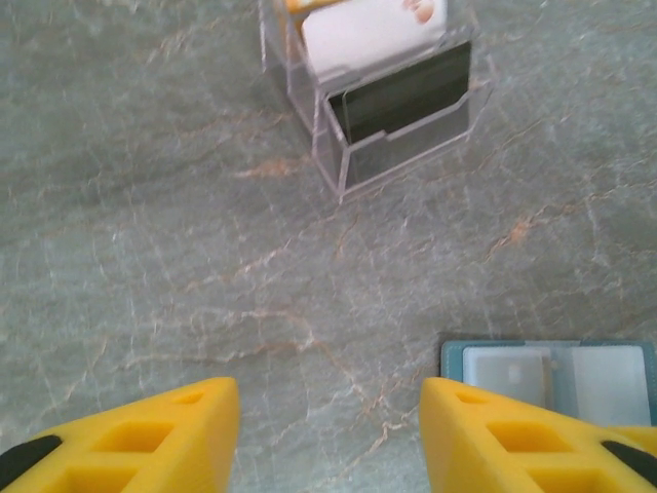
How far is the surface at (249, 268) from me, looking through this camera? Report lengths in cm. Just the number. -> 22.4
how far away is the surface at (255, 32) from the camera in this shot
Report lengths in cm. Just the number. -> 24.4
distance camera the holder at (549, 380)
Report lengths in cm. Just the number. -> 24.6
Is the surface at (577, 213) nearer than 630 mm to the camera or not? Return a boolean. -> true
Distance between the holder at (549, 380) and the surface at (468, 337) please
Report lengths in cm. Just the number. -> 5.6
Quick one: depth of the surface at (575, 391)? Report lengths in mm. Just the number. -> 248
